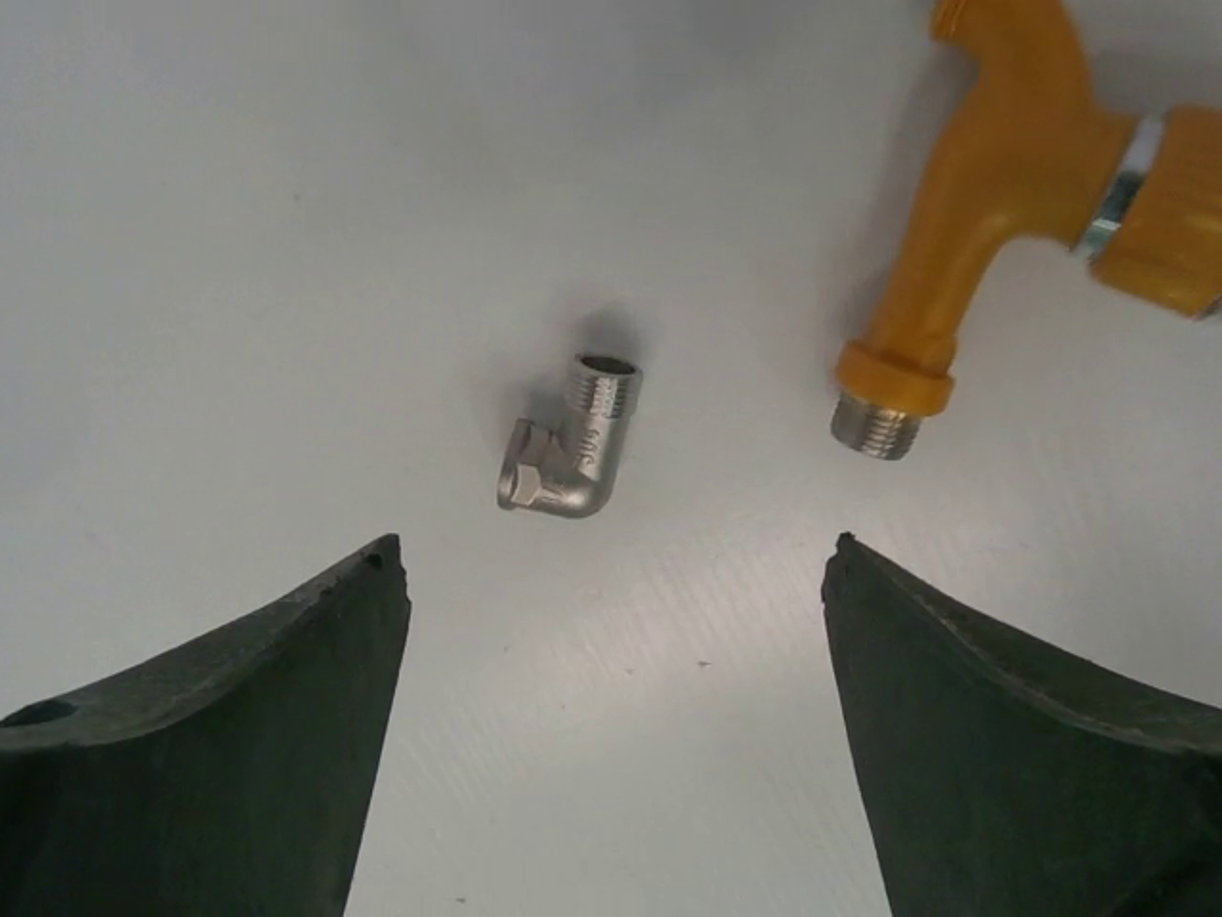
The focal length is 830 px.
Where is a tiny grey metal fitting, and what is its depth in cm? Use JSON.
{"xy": [879, 430], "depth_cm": 19.4}
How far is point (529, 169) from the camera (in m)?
0.216
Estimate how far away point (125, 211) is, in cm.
24.9
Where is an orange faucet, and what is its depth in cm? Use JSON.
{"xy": [1182, 195], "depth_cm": 15.3}
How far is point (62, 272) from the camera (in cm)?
26.3
